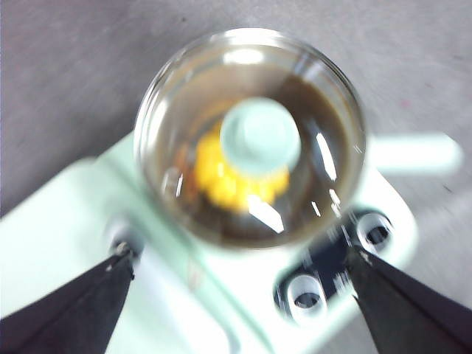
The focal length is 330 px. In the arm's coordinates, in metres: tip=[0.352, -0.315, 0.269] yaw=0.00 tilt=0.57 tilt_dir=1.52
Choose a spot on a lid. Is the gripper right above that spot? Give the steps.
Lid: at (249, 141)
Spot straight below the gripper: (239, 253)
Error right in the picture ≈ 0.005 m
Error up in the picture ≈ 0.062 m
Picture right, in the arm's axes = (cos(yaw), sin(yaw)) = (cos(0.00), sin(0.00)) = (1.000, 0.000)
Picture up, in the arm's axes = (-sin(yaw), cos(yaw)) = (0.000, 1.000)
Move = error right * picture right + error up * picture up = 0.005 * (1.000, 0.000) + 0.062 * (0.000, 1.000) = (0.005, 0.062) m
New position = tip + move = (0.352, -0.315) + (0.005, 0.062) = (0.357, -0.253) m
Distance to move = sqrt(0.005^2 + 0.062^2) = 0.062 m
Lined up (within 0.02 m)? 0.062 >= 0.02, so no
